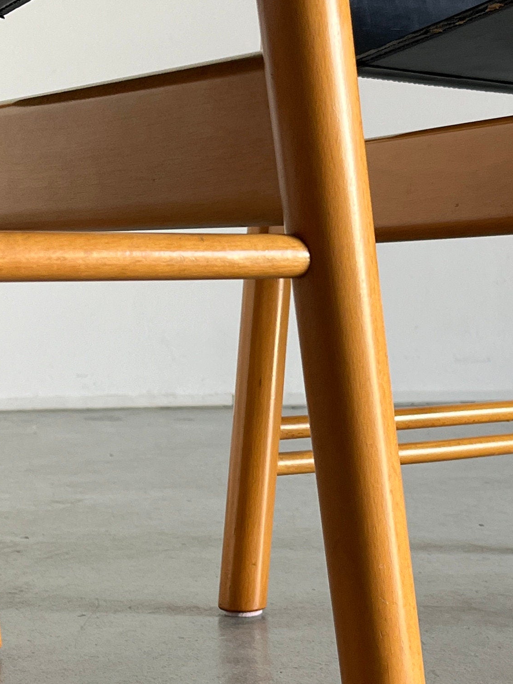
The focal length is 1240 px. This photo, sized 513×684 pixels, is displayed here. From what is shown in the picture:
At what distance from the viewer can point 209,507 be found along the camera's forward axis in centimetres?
168

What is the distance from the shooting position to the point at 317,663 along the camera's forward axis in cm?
93

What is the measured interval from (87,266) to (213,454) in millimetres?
1730

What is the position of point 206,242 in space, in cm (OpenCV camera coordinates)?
(-2, -4, 58)

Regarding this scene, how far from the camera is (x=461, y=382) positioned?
131 inches

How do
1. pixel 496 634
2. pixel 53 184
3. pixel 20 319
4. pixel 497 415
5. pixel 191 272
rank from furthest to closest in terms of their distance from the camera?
pixel 20 319 > pixel 497 415 > pixel 496 634 > pixel 53 184 > pixel 191 272

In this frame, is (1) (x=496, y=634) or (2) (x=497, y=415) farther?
(2) (x=497, y=415)

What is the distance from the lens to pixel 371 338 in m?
0.59

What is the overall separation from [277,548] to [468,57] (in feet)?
1.95

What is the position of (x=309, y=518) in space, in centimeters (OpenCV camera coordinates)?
(7, 23, 157)

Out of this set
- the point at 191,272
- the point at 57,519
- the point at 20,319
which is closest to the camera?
the point at 191,272

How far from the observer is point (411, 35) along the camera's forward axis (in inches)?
37.4

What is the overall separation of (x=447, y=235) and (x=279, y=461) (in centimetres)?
29

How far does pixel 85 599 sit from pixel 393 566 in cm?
62

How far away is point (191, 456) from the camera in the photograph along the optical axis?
223 cm

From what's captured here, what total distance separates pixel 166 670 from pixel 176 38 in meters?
2.57

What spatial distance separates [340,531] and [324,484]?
0.02 metres

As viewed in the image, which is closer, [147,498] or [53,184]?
[53,184]

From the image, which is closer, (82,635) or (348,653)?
(348,653)

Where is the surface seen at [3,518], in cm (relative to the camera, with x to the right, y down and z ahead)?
(-33, 23, 161)

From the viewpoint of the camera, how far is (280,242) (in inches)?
22.8

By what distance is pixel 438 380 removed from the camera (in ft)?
10.9

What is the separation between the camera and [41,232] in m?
0.57
